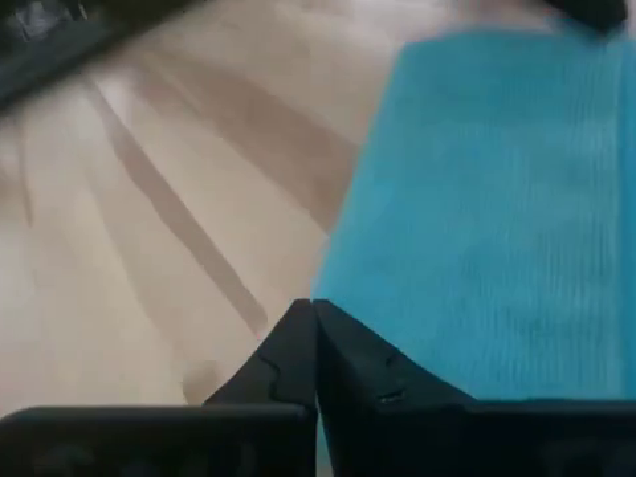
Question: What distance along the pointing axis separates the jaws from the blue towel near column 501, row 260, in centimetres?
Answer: roughly 3.7 centimetres

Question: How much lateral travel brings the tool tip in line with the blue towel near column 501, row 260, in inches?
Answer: 2.7 inches to the right

